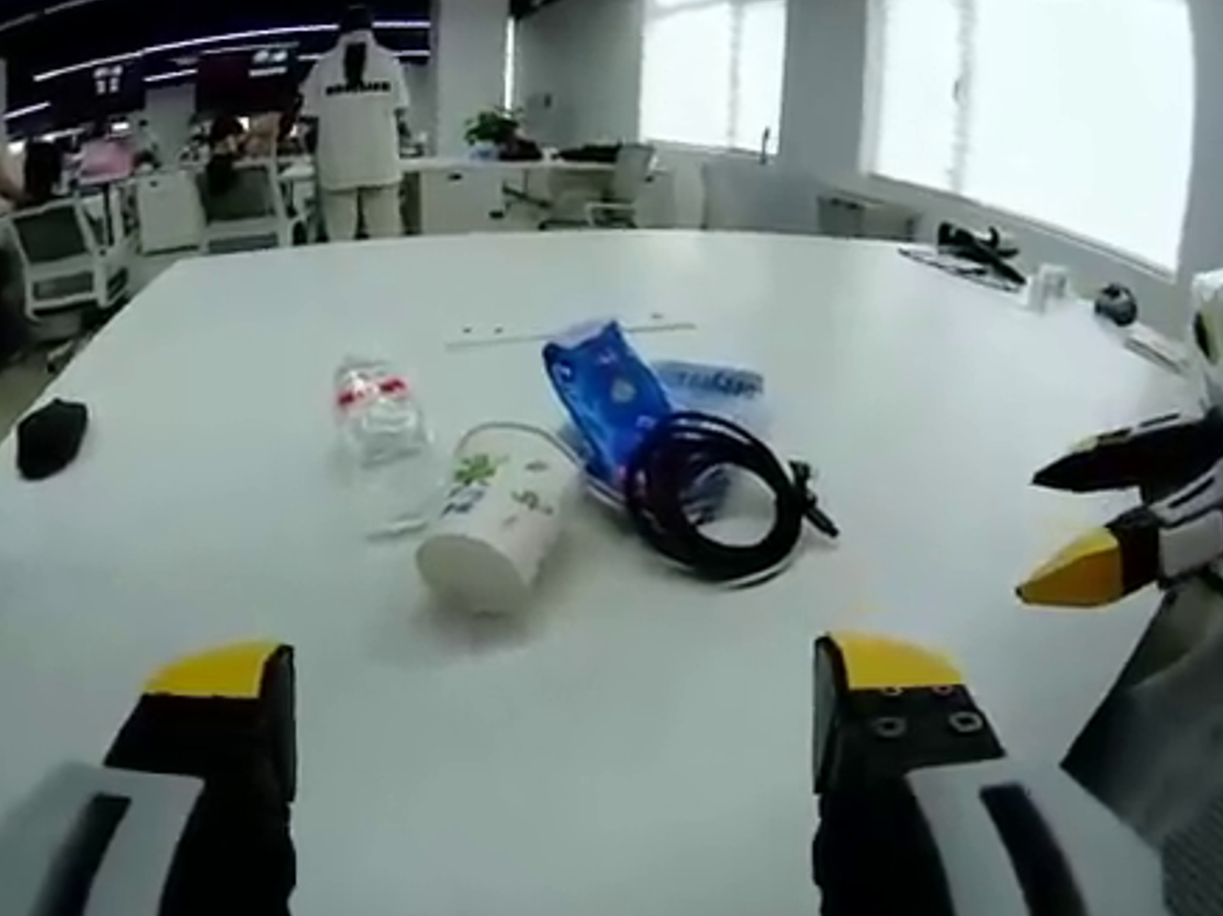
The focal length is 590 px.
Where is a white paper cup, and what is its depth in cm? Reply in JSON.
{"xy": [495, 520], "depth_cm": 25.3}
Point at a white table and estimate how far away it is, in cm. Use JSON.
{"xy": [565, 841], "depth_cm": 16.3}
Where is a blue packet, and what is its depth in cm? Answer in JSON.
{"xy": [615, 395], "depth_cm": 38.7}
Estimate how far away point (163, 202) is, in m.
4.221
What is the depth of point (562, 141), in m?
5.916
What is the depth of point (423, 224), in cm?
315.2
